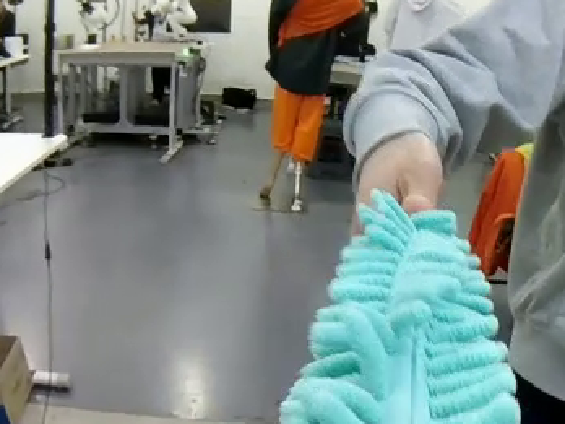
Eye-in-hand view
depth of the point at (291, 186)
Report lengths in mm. 3968 mm.
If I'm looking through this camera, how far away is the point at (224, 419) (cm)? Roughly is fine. 196 cm.
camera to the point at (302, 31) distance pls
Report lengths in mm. 3336 mm.
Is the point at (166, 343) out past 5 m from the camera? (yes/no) No.
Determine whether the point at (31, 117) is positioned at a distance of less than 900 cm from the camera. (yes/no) Yes.
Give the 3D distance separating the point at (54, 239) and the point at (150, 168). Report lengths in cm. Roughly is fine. 139 cm.
